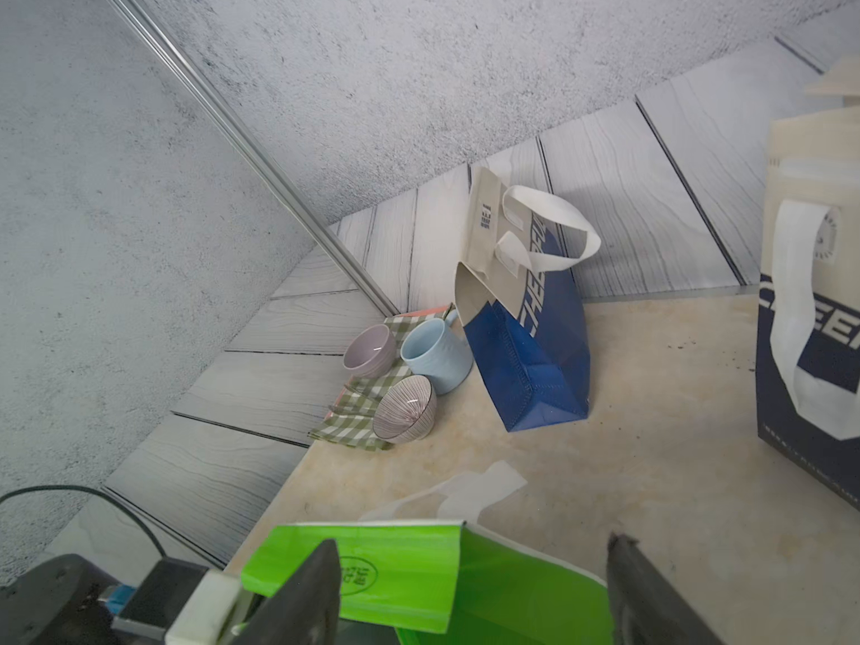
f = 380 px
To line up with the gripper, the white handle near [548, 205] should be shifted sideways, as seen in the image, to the left.
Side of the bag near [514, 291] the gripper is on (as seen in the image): left
